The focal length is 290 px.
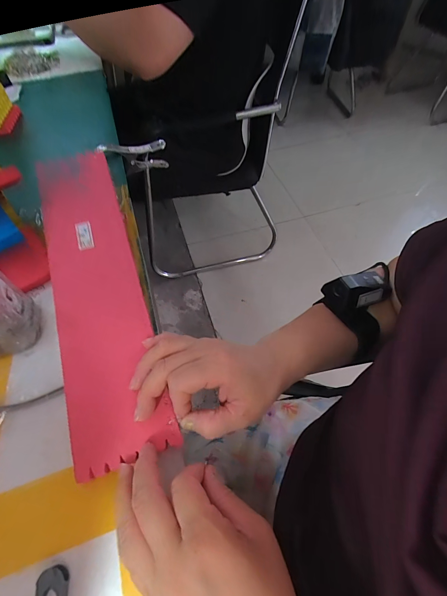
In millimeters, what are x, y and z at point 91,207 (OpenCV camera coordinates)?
(-156, -106, 339)

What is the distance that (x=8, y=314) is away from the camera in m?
0.25

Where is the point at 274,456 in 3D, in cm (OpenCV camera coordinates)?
(7.1, 22.0, 39.9)

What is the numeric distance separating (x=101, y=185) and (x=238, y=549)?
0.37m

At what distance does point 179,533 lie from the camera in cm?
16.0

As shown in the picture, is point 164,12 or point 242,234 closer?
point 164,12

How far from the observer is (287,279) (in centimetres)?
118.9

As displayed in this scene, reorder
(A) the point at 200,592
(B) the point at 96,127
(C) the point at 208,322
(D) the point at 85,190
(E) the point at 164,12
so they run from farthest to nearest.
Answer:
(C) the point at 208,322, (E) the point at 164,12, (B) the point at 96,127, (D) the point at 85,190, (A) the point at 200,592

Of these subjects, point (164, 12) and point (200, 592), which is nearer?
point (200, 592)

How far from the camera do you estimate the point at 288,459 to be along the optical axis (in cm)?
37.7

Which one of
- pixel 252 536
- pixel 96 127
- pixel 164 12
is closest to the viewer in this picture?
pixel 252 536

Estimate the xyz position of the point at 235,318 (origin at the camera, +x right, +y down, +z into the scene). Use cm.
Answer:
(4.5, 7.8, 110.0)

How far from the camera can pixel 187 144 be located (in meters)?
0.84

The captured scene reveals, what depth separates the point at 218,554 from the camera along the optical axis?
0.15m

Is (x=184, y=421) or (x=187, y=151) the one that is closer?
(x=184, y=421)

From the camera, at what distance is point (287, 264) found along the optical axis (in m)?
1.20

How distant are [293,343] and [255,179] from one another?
0.83 metres

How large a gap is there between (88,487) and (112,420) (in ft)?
0.15

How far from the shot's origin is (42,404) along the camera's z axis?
0.25m

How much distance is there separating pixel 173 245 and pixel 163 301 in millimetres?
256

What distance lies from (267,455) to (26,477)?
29.1 cm

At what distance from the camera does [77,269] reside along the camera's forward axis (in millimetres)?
298

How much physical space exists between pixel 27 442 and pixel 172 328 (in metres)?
0.88
